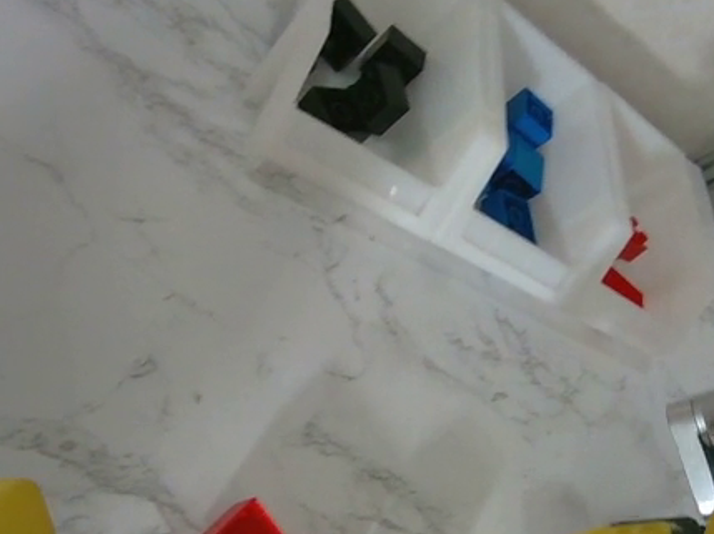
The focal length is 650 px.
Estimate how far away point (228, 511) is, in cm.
26.6
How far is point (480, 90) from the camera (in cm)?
37.8
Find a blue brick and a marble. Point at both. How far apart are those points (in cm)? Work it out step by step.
Blue brick: pixel (530, 117), depth: about 47.6 cm
Marble: pixel (97, 310), depth: about 27.2 cm
Difference in the image plane: about 27.2 cm
Depth difference = 47.6 - 27.2 = 20.4 cm
Straight-line distance = sqrt(difference in the image plane^2 + depth difference^2) = sqrt(27.2^2 + 20.4^2) = 34.0 cm
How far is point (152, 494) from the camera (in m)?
0.259
